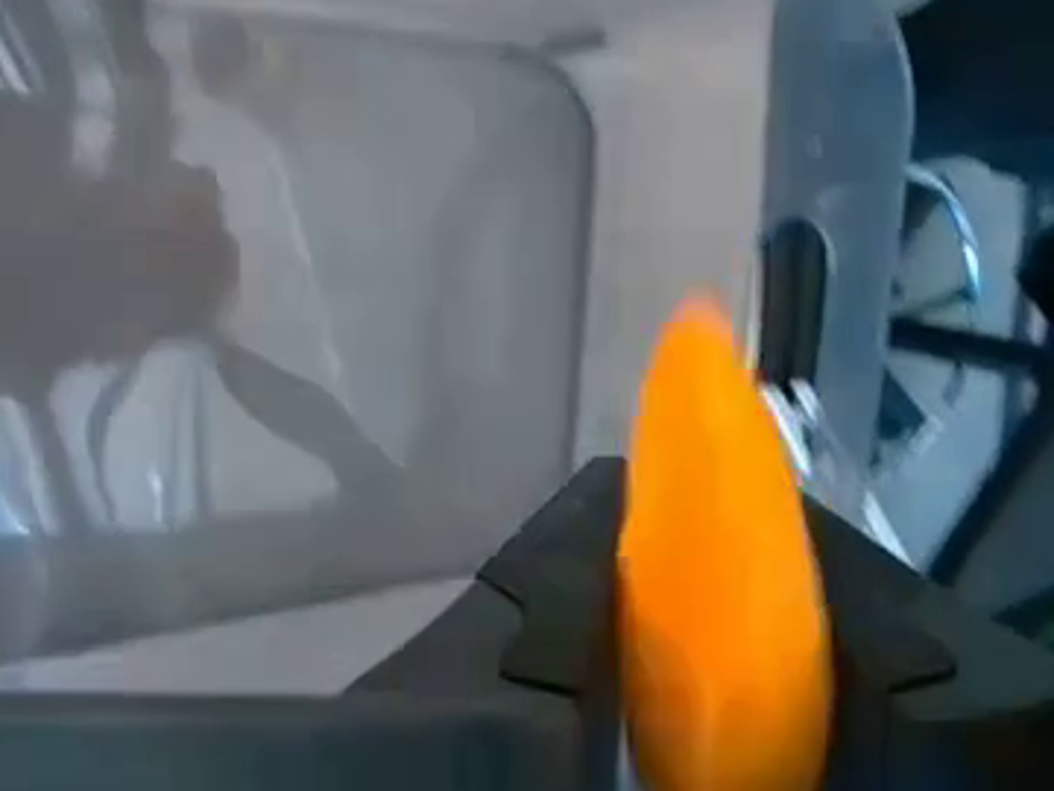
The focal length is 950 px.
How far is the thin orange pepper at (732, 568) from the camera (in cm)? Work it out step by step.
Real size ≈ 1.6 cm
Edges: (615, 578), (816, 561)
Size in the image = sqrt((816 - 615)^2 + (578 - 561)^2) = 202 px
Depth = focal length * real size / size in the image = 950 * 1.6 / 202 = 7.5 cm
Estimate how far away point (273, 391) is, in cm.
19.1
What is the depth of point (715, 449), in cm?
8.1
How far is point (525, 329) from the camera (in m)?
0.221
